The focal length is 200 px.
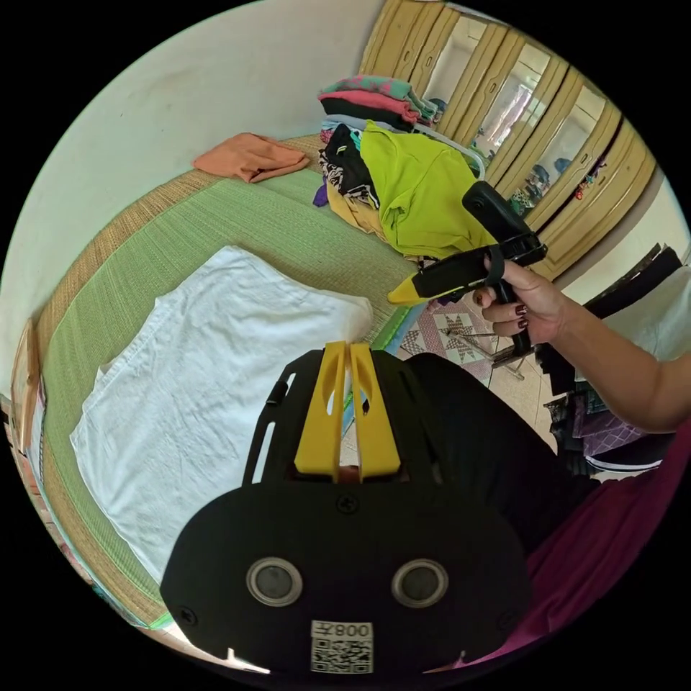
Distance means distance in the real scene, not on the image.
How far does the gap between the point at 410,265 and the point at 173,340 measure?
459mm

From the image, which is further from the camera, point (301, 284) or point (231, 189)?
point (231, 189)

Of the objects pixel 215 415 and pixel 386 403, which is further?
pixel 215 415

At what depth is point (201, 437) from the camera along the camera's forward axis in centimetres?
21.0

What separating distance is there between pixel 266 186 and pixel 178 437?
0.646 meters

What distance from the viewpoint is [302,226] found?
392 millimetres

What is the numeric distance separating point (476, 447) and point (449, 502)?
0.217 meters

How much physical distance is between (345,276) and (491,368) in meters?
1.202

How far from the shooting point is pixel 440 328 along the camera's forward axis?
1.069 meters

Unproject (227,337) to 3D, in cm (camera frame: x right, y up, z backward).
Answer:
(-17.4, 2.1, -26.2)

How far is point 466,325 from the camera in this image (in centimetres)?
111.9

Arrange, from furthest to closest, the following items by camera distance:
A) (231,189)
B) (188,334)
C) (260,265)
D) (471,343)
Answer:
(471,343) > (231,189) > (260,265) > (188,334)

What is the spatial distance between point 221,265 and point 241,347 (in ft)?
0.562

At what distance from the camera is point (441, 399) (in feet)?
0.822

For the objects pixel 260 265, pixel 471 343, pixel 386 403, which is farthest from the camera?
pixel 471 343

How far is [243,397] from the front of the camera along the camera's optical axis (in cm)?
23.9

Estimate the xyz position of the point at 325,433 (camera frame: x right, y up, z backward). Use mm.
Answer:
(-8, -30, -71)

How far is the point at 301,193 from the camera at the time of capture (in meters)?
0.452

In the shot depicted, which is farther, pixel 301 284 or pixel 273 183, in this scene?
pixel 273 183

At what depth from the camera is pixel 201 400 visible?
0.226m

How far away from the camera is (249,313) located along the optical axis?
0.921 feet

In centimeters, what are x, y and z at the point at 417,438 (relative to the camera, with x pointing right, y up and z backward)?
(2.6, -3.2, -6.8)

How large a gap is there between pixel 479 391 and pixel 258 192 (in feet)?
2.241
